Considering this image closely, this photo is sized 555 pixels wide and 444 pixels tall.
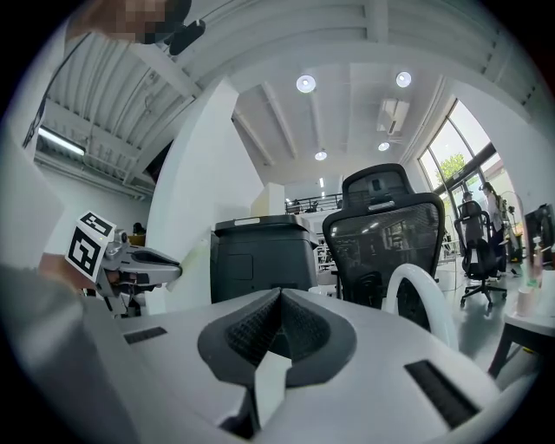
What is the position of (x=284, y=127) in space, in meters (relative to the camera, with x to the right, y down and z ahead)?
(0.139, -3.843, 4.568)

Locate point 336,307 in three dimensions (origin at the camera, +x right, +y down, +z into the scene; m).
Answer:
(0.034, 0.051, 0.068)

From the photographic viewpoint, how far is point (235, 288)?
1.944 feet

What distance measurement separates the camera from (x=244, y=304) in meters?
0.076

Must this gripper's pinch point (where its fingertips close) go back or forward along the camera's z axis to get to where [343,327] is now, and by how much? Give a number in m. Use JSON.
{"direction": "back", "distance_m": 0.056}

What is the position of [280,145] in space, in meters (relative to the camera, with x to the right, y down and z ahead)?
(0.000, -3.529, 5.376)

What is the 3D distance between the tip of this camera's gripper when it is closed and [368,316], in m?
0.076

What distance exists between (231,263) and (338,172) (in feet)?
21.404

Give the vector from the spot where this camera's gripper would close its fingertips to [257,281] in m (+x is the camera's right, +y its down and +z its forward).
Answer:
(-0.102, 0.216, 0.466)

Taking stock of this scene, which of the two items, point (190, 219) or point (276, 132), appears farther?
point (276, 132)

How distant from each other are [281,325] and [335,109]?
19.502 ft

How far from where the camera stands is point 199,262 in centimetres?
54.5

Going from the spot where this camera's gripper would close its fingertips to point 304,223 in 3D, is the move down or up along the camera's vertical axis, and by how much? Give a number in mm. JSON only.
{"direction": "up", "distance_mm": 54}

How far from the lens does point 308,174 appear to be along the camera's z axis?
6249 mm

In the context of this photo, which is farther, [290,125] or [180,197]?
[290,125]

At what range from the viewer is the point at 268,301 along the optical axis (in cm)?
8.9

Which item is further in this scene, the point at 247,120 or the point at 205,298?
the point at 247,120

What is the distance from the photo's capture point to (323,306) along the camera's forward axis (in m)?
0.070

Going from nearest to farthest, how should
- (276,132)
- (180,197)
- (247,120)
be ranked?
(180,197)
(247,120)
(276,132)

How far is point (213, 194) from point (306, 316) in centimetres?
75.9

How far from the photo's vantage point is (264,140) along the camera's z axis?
511.1 centimetres

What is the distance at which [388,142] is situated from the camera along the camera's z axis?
4.275m

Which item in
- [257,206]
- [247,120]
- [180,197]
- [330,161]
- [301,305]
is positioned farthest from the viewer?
[330,161]

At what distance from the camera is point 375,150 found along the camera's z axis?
4.934 meters

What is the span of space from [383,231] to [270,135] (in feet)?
19.430

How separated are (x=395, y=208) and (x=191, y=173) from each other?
2.904 feet

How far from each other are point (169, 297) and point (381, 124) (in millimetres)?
6834
